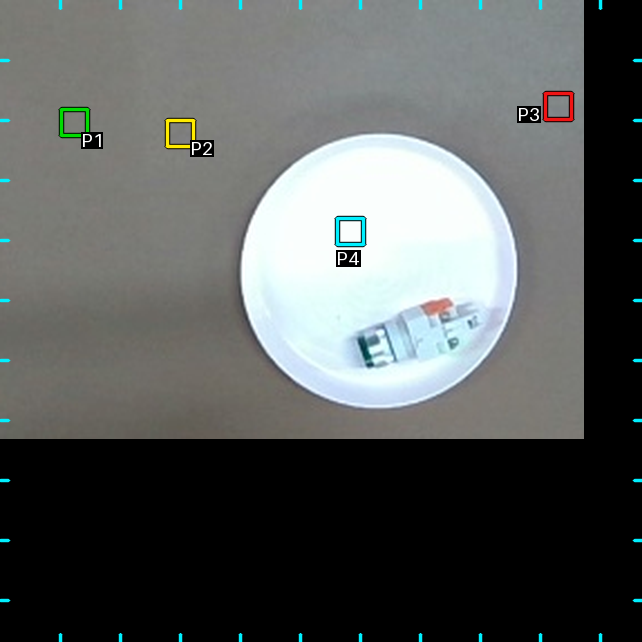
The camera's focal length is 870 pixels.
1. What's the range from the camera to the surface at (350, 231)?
about 0.587 m
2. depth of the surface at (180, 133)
about 0.593 m
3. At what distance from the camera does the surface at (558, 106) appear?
about 0.586 m
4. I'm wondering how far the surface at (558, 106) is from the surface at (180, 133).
about 0.255 m
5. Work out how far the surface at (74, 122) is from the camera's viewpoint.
about 0.595 m
